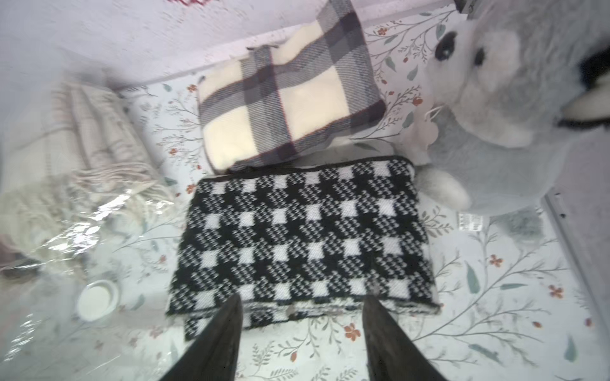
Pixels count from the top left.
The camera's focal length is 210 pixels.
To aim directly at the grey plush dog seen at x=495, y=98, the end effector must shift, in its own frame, up.
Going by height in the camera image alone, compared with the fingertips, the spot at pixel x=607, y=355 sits lower.
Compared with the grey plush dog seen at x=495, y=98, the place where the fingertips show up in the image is lower.
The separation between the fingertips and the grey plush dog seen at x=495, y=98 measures 0.175 meters.
